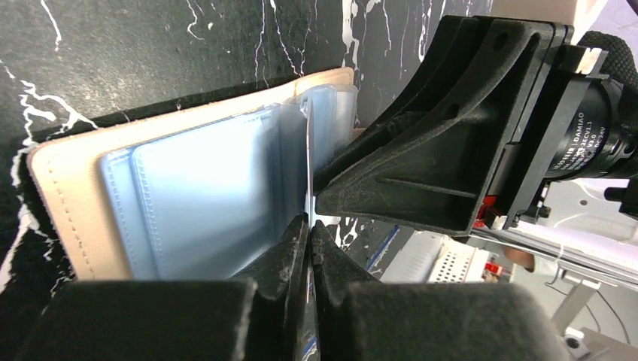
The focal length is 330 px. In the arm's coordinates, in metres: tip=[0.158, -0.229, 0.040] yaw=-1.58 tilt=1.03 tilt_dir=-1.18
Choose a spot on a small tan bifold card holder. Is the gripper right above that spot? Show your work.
Small tan bifold card holder: at (65, 159)
Going straight down, the gripper lands at: (276, 209)
Gap right in the image ≈ -0.072 m
Gap up in the image ≈ 0.054 m
Image right, in the arm's axes = (cos(yaw), sin(yaw)) = (cos(-1.58), sin(-1.58)) = (-0.009, -1.000)
Image up, in the arm's axes = (-sin(yaw), cos(yaw)) = (1.000, -0.009)
Move = gap right · image right + gap up · image up = -0.072 · (-0.009, -1.000) + 0.054 · (1.000, -0.009) = (0.055, 0.072) m
New position = tip + move = (0.158, -0.229) + (0.055, 0.072) = (0.213, -0.157) m
Distance to move = √(0.055² + 0.072²) = 0.091 m
Lined up (within 0.02 m)? 0.091 ≥ 0.02, so no
